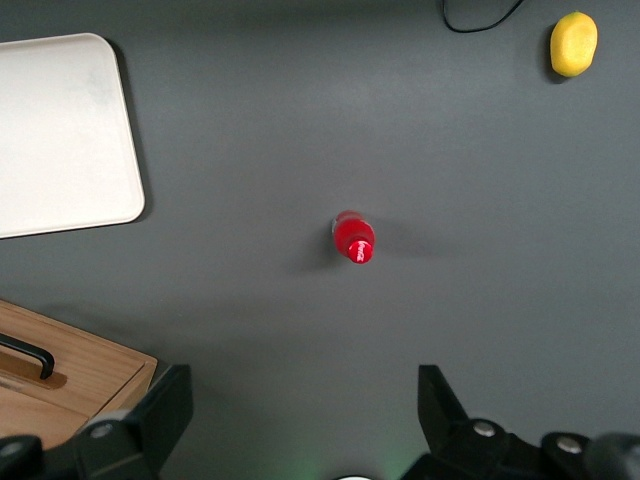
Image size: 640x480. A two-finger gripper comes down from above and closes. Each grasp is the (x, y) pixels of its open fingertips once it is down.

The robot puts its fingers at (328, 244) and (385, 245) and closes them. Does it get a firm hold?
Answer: Yes

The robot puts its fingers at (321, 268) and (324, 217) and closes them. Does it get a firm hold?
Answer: No

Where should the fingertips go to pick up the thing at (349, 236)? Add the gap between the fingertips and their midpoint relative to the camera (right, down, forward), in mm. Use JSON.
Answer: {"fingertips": [[331, 241], [383, 248]], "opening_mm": 61, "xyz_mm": [39, 5, 456]}

